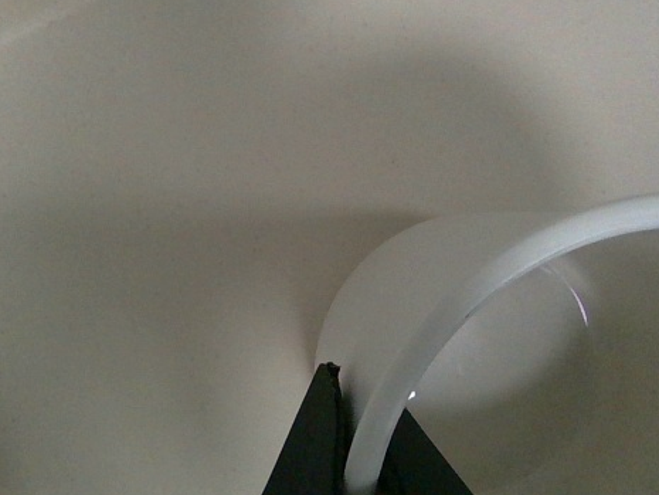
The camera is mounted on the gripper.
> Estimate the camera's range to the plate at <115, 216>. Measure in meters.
0.161
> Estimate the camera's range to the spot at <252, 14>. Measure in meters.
0.167
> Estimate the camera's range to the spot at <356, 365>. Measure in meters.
0.094
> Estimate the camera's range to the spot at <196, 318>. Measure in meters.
0.162
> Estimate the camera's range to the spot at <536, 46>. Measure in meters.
0.175
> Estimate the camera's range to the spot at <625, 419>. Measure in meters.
0.152
